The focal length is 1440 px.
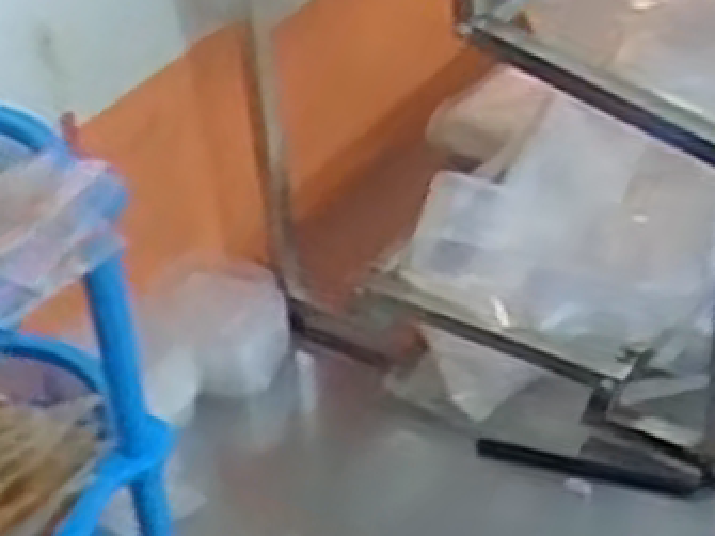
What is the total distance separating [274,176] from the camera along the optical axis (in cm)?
99.3

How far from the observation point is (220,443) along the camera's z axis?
94.9 centimetres

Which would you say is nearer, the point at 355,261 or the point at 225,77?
the point at 225,77

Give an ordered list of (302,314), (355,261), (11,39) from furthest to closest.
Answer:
(355,261)
(302,314)
(11,39)

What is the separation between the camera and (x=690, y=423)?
89.0 centimetres

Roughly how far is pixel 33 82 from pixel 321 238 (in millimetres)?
416

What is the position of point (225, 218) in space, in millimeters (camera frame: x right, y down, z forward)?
(-92, -34, 1001)

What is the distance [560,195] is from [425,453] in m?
0.207

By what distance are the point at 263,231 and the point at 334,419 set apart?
0.462 ft

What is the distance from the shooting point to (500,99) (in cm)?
120.1

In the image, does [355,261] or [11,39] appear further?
[355,261]

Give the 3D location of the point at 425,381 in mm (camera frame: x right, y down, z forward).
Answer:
(49, 82, 1033)

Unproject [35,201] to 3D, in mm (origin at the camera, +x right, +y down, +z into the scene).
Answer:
(-129, -26, 577)

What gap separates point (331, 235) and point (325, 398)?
229 mm

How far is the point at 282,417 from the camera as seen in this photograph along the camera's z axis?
3.247ft

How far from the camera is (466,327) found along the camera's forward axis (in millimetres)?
940

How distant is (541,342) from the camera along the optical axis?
89.0 centimetres

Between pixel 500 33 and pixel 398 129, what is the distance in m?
0.376

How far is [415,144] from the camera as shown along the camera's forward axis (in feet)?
3.886

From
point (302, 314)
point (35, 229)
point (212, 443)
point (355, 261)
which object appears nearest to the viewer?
point (35, 229)

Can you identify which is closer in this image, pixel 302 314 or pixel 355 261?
pixel 302 314

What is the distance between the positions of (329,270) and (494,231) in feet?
0.798

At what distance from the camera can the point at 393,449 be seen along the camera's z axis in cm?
100.4
